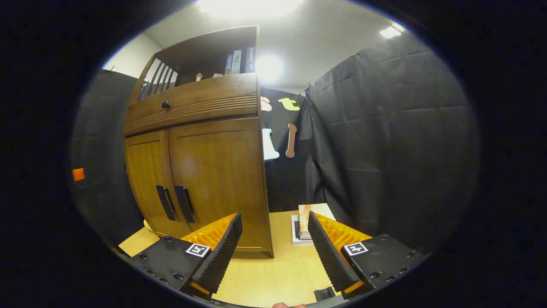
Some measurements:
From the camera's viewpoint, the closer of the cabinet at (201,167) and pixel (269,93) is the cabinet at (201,167).
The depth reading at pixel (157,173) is 12.5 in.
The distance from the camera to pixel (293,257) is 14.9 in.
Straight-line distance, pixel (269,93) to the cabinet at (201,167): 53.3 in.
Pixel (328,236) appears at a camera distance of 3.5 in.
